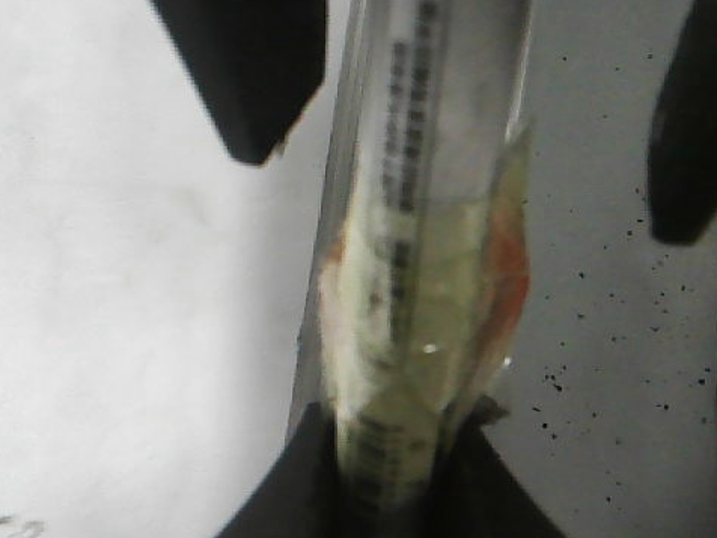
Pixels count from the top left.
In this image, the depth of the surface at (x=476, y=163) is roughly seven centimetres.
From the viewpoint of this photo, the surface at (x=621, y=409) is one hundred centimetres away.
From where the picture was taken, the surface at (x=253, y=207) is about twenty-two centimetres away.
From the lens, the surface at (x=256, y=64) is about eight centimetres away.
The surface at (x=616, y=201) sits one hundred three centimetres from the camera.
